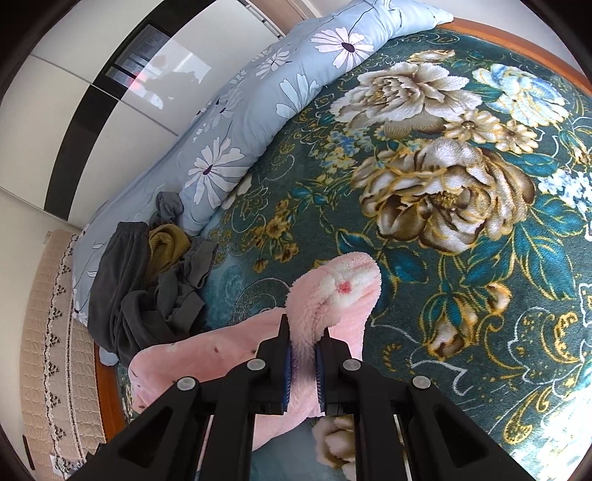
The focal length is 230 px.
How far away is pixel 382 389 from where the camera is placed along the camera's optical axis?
0.064m

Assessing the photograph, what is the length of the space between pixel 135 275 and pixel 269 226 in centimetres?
33.5

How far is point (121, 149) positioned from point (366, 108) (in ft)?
5.328

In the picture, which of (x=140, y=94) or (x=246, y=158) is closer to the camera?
(x=246, y=158)

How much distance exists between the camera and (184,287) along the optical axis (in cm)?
45.4

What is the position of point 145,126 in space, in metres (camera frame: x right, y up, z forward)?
(-1.039, 0.907, 1.082)

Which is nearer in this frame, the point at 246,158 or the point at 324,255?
the point at 324,255

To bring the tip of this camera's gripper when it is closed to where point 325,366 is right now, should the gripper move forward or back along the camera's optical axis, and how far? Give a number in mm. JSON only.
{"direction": "back", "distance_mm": 48}

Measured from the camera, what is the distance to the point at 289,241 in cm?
35.6

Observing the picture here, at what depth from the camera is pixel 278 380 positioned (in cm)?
7.5

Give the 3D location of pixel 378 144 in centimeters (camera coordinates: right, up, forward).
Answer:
(12.4, 18.1, 30.9)

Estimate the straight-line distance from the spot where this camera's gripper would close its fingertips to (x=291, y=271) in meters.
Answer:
0.209

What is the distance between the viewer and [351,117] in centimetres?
36.0

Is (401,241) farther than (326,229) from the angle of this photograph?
No

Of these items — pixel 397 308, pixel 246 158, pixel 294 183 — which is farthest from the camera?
pixel 246 158

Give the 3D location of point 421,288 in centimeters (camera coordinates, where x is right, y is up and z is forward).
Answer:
(13.2, -3.0, 22.0)

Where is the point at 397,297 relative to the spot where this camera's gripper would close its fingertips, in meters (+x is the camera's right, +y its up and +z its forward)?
(0.108, -0.005, 0.105)

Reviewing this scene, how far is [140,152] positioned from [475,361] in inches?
73.38

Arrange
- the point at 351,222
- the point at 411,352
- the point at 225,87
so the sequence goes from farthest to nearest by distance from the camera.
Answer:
the point at 225,87, the point at 351,222, the point at 411,352

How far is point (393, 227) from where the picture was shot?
260 mm

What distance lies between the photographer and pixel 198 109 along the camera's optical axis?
3.940 feet

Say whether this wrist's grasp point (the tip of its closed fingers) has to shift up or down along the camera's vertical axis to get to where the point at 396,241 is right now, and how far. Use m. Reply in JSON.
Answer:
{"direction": "up", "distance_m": 0.059}

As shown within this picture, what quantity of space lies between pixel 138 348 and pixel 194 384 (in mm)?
380

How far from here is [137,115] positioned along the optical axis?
3.272 feet

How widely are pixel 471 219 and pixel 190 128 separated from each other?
1153 millimetres

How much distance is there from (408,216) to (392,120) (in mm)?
190

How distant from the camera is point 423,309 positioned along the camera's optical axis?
21.3cm
